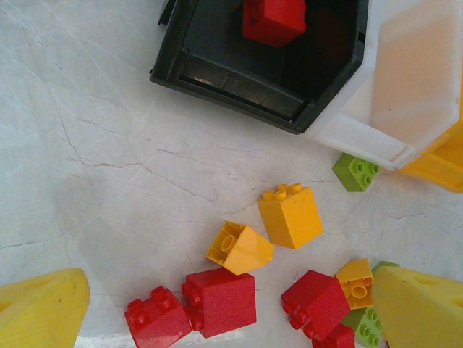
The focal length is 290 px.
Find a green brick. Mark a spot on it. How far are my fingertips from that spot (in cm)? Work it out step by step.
Where the fingertips would meet: at (229, 282), depth ~ 9.3 cm
Green brick: at (356, 173), depth ~ 26.2 cm
Ahead = object depth - fingertip depth = 26.2 - 9.3 = 16.9 cm
Right of the fingertips ~ 11.9 cm
Down from the fingertips ~ -3.6 cm
Straight-line distance = sqrt(ahead**2 + right**2 + down**2) = sqrt(16.9**2 + 11.9**2 + (-3.6)**2) = 21.0 cm
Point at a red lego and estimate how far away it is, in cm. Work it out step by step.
Position in the image: (221, 296)
Edges: (214, 269), (229, 330)
Span in the image = sqrt((229 - 214)**2 + (330 - 269)**2) = 63 px
Real span ~ 4.1 cm
Distance = focal length * real span / span in the image = 290 * 4.1 / 63 = 18.9 cm
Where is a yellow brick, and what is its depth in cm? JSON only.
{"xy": [291, 219], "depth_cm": 21.0}
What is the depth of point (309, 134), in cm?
22.1
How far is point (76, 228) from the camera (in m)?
0.173
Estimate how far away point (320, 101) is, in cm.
20.0
